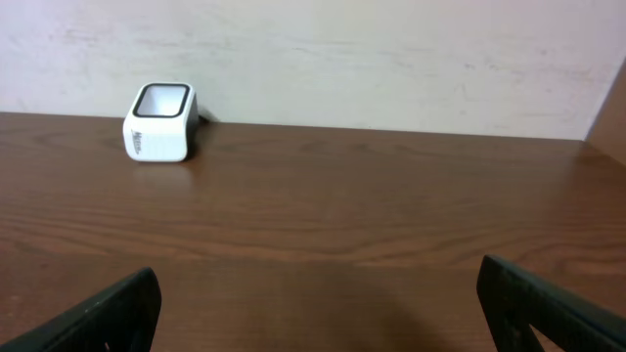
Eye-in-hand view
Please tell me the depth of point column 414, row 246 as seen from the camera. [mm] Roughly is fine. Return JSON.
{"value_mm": 344}
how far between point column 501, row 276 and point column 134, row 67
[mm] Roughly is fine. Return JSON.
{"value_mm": 634}
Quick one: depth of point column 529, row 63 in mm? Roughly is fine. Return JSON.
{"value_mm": 539}
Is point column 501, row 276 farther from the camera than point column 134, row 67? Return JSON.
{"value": false}
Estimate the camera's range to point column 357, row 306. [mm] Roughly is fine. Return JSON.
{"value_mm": 277}
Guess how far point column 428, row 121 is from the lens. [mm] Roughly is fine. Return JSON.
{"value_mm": 597}
